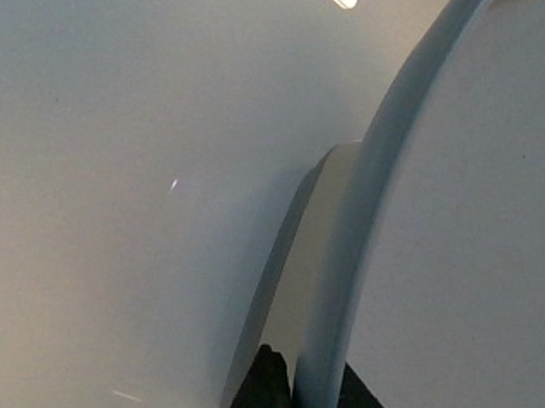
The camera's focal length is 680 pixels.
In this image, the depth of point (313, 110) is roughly 54.2 cm.
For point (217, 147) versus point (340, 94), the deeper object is point (340, 94).
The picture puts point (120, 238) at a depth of 42.5 cm.
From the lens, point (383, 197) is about 8.7 cm away.
